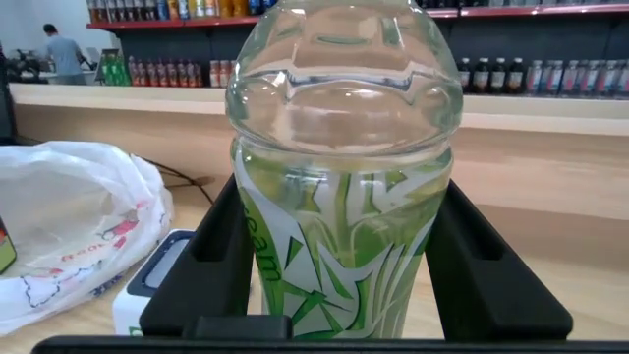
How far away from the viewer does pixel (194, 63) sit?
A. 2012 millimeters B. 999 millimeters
A
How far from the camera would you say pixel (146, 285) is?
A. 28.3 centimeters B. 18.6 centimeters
A
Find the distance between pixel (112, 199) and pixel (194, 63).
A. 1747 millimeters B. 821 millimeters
A
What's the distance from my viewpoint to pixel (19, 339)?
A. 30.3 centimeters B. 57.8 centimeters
A
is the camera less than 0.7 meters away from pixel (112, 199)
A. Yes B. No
A
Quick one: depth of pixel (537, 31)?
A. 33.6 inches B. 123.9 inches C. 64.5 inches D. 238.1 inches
C
